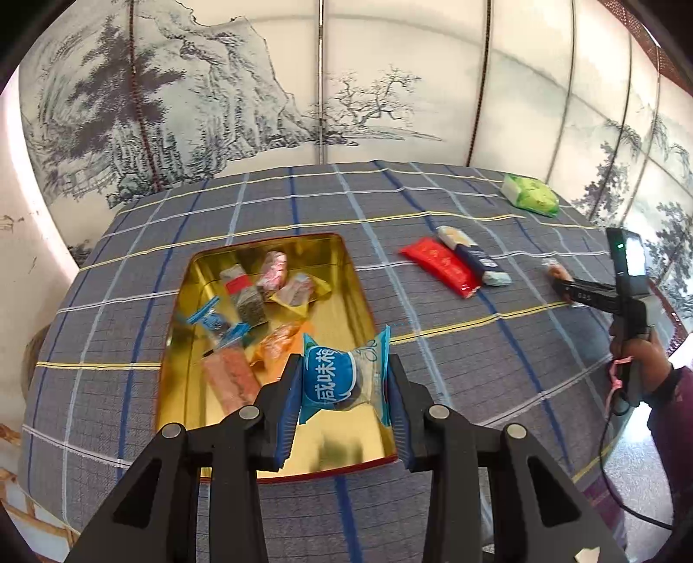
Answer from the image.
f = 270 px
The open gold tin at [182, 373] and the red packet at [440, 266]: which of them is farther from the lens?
red packet
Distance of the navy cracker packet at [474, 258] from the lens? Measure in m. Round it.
0.31
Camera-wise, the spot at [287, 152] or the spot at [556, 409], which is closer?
spot at [556, 409]
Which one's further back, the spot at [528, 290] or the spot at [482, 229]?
spot at [482, 229]
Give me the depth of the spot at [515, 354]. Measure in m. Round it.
0.24
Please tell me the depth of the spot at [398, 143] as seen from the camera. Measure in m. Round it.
0.70
